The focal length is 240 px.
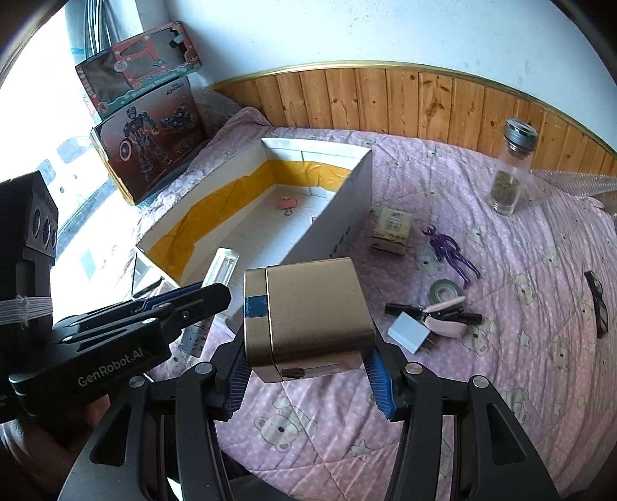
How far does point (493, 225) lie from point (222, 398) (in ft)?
1.542

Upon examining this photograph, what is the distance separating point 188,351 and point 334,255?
21.5 centimetres

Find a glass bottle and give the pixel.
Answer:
(509, 174)

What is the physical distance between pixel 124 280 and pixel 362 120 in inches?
30.06

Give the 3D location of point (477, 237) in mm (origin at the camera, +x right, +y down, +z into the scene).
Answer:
(284, -40, 323)

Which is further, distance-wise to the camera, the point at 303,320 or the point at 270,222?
the point at 270,222

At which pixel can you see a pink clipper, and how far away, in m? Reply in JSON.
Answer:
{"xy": [449, 328], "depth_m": 0.229}

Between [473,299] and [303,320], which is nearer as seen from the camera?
[303,320]

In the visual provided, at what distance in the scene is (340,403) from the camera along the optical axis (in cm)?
22.2

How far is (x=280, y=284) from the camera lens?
0.099m

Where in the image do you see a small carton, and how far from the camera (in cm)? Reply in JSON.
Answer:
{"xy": [391, 229], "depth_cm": 33.2}

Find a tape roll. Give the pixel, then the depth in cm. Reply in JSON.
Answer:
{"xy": [444, 289], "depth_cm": 27.9}

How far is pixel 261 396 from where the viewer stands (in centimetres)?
23.8

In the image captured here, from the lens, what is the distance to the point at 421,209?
384 millimetres

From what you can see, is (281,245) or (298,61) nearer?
(281,245)

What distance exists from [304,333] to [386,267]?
263 millimetres

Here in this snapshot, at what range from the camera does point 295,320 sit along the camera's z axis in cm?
8.9

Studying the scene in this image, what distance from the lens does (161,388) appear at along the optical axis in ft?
0.212

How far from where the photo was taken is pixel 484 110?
38.9cm

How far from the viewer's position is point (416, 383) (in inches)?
2.62

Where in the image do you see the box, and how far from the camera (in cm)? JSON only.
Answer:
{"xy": [339, 216], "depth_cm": 27.6}

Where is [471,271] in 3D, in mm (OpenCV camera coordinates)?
(240, 16, 289)

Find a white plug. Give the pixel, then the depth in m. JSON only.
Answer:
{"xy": [409, 332], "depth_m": 0.241}
